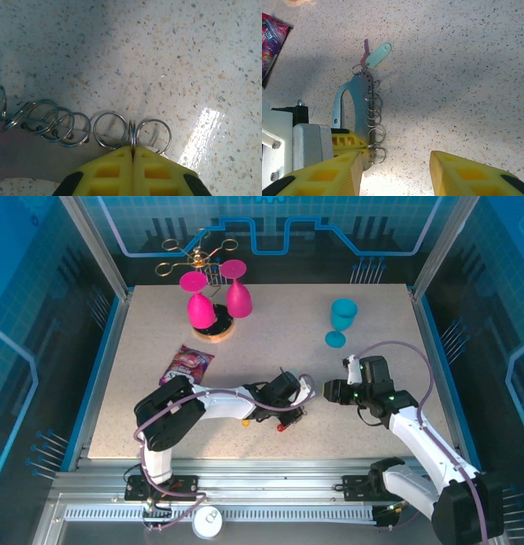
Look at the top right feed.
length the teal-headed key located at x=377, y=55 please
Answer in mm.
52 mm
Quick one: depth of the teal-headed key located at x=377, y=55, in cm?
25.3 cm
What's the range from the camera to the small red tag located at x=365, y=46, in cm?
26.8 cm
